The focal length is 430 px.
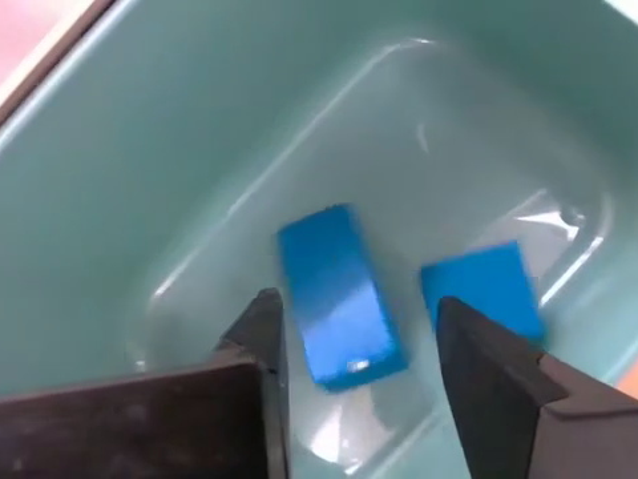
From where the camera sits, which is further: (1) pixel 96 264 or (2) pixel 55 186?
(1) pixel 96 264

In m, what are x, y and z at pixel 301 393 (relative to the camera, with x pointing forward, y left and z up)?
(0.162, 0.006, -0.058)

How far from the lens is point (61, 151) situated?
117 millimetres

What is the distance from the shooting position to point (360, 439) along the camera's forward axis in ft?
0.512

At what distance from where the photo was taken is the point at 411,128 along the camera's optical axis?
0.536ft

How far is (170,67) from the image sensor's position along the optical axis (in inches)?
4.79

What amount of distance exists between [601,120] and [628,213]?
33 millimetres

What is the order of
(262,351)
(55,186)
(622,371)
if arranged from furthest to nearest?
(55,186) > (622,371) > (262,351)

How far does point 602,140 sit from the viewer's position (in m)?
0.137

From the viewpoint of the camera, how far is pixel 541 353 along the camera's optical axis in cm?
7.0

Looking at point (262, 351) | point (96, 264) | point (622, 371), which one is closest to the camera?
point (262, 351)

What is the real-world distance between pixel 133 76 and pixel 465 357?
0.349 ft

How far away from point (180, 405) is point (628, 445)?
4.5 centimetres

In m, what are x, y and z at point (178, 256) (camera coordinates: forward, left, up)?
(0.174, 0.054, -0.007)

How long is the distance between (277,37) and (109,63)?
52 mm

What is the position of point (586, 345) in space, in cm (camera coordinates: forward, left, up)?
(11.7, -7.7, -3.1)

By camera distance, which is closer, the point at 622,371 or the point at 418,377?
the point at 622,371

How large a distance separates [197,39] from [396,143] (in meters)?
0.078

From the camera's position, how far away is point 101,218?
0.463ft

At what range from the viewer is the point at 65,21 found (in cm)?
19.2

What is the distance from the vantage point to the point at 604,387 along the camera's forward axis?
0.059 metres

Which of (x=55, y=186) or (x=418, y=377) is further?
(x=418, y=377)

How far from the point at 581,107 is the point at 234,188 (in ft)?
0.417
